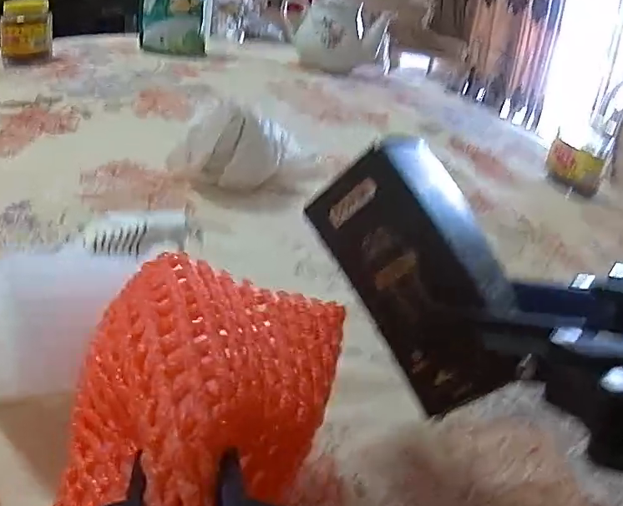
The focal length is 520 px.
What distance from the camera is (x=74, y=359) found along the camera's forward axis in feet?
0.508

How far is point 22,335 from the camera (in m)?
0.147

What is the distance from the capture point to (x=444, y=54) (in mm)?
4751

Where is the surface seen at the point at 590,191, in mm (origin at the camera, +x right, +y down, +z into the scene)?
(396, -99, 646)

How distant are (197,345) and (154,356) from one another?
0.038 ft

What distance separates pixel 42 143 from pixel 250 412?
0.412m

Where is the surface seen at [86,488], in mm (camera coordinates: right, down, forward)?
(-52, 55, 103)

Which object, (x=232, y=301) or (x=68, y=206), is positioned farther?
(x=68, y=206)

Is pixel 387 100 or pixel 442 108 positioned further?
pixel 442 108

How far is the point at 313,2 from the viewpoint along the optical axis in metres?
0.876

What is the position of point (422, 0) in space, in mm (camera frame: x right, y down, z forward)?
(1354, -2782, 5133)

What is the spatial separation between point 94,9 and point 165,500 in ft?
8.996

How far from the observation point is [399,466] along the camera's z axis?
20.5cm

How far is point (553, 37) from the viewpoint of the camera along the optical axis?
4.443m

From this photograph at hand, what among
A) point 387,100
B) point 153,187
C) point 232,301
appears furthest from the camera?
point 387,100

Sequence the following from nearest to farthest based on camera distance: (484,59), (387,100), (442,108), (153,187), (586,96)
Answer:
(153,187)
(387,100)
(442,108)
(586,96)
(484,59)

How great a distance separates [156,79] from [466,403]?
0.652m

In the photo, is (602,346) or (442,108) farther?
(442,108)

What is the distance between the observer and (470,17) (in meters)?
4.926

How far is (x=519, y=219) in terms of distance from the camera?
0.498 m

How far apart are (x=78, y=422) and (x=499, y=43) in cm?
556.4

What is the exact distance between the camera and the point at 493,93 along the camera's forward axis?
4908mm

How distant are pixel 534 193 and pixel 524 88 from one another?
4.860 metres
